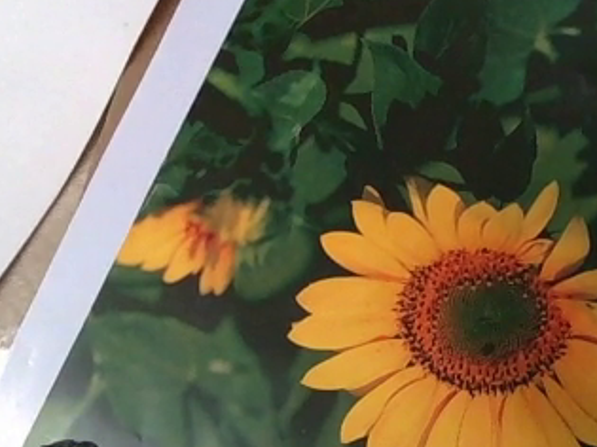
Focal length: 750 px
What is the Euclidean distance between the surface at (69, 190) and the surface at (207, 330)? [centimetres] Approx. 5.8 cm
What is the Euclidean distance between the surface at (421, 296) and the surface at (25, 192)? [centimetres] Approx. 11.3 cm
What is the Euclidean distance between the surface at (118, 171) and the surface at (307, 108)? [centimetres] Approx. 5.1 cm
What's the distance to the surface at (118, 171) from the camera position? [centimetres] Approx. 18.7 cm
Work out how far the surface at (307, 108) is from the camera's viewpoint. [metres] Approx. 0.170 m
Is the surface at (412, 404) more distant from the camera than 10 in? No
